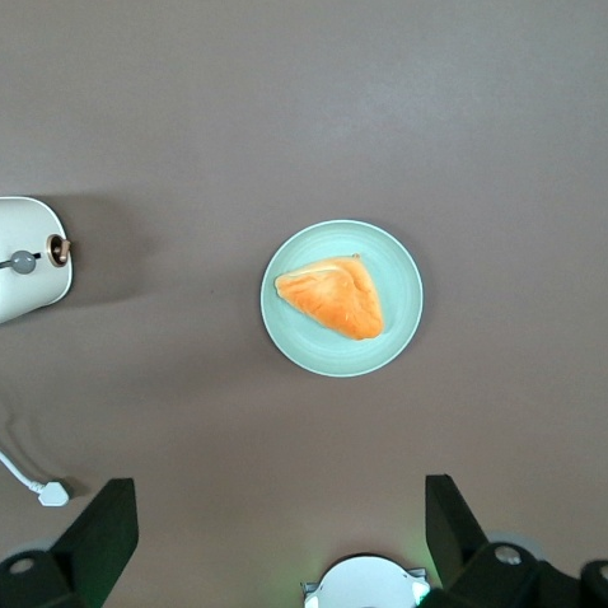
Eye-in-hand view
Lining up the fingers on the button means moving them 29 cm to the left and 5 cm up.
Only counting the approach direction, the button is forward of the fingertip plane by 34 cm.
